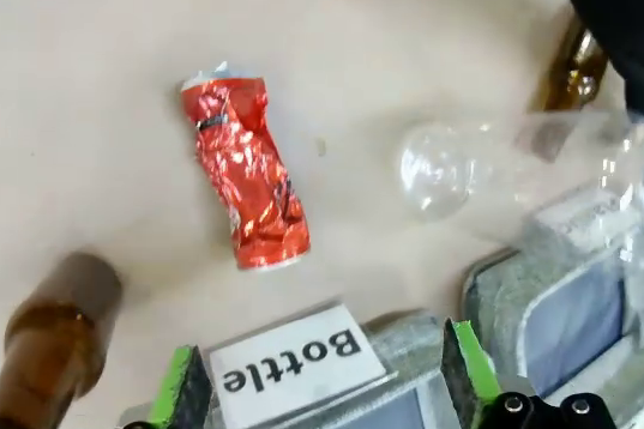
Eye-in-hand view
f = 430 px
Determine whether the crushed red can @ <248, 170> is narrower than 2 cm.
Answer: no
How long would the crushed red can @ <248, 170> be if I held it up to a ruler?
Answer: ~11.9 cm
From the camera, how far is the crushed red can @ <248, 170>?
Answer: ~26.4 cm
